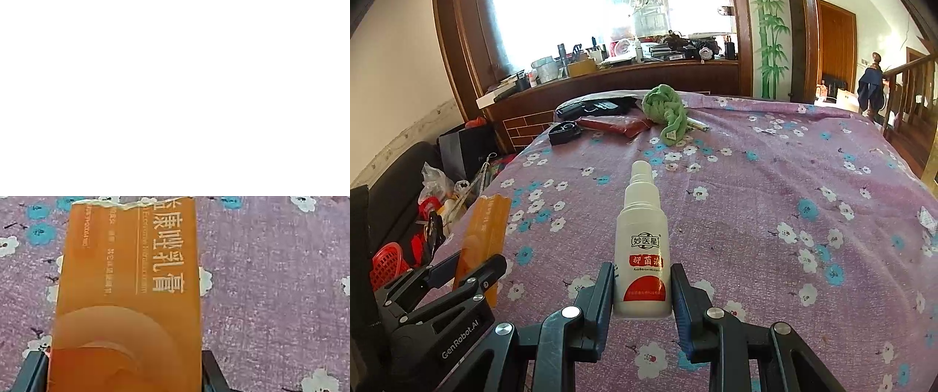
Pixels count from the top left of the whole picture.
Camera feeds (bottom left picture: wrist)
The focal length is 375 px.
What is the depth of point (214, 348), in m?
0.17
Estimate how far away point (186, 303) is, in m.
0.11
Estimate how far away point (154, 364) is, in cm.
10.4
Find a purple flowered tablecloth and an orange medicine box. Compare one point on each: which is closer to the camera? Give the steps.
Purple flowered tablecloth: at (337, 236), depth ~ 23.2 cm
Orange medicine box: at (127, 340), depth ~ 10.8 cm
Depths: 10.8 < 23.2
Closer to the camera: orange medicine box
